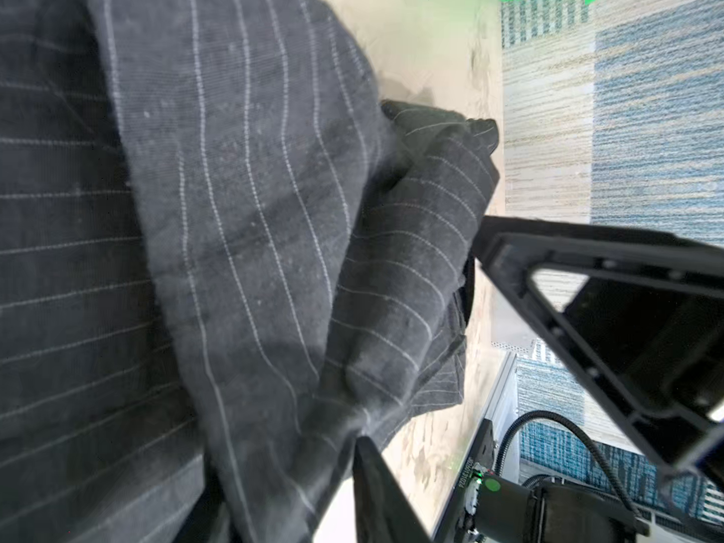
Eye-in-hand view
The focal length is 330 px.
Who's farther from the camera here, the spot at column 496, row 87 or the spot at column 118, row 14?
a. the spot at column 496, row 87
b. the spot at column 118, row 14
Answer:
a
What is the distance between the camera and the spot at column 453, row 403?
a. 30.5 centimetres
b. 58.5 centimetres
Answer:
a
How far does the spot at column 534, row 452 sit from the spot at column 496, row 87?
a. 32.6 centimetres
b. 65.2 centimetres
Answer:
b
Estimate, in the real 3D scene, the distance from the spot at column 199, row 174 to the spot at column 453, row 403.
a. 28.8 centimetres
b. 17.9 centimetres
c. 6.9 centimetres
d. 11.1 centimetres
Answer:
a
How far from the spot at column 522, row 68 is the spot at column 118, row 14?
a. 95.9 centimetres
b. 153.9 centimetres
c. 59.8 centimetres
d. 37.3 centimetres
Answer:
c
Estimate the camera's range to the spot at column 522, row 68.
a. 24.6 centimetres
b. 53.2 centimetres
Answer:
b
